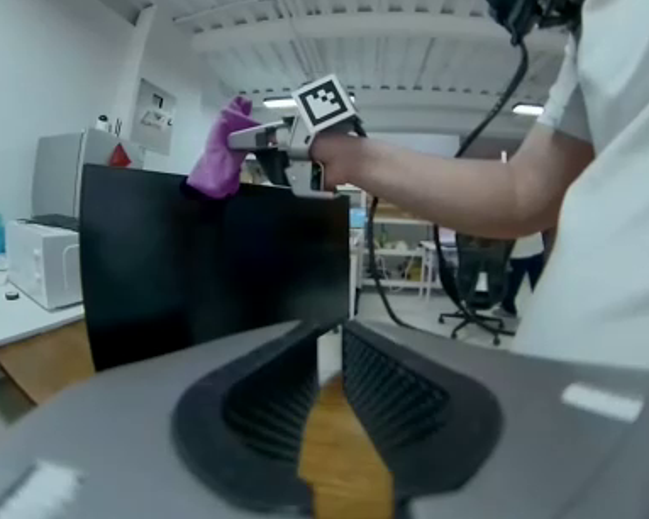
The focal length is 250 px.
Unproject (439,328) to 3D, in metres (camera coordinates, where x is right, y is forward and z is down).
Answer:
(1.016, 2.233, 0.638)

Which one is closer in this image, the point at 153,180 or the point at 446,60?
the point at 153,180

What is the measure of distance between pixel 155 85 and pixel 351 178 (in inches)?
88.65

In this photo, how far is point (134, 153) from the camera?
4.085 ft

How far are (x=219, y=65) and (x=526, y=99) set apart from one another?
161.60 inches

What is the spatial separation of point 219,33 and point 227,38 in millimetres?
128

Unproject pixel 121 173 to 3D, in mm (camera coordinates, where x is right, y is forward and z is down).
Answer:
(-241, 241, -90)

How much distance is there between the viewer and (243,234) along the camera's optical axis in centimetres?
40.2

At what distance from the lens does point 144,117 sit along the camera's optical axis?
1536 mm

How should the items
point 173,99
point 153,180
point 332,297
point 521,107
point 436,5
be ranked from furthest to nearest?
point 521,107 → point 173,99 → point 436,5 → point 332,297 → point 153,180

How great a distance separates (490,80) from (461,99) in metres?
0.47

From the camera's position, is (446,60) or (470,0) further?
(446,60)

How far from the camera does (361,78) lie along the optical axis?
8.613 ft

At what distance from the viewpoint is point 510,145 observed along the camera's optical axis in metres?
3.41

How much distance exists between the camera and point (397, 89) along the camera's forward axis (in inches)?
111.31

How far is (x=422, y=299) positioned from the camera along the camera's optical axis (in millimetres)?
2921

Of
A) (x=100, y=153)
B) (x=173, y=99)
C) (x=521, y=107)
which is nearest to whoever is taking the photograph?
(x=100, y=153)

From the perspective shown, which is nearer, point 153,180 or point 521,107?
point 153,180

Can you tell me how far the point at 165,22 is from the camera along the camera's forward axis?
1.36 metres

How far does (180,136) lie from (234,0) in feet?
4.29

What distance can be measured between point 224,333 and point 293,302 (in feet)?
0.52

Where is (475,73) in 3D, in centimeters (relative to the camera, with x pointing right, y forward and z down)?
(182.9, 224.6, -207.7)

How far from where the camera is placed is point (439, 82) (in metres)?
2.55
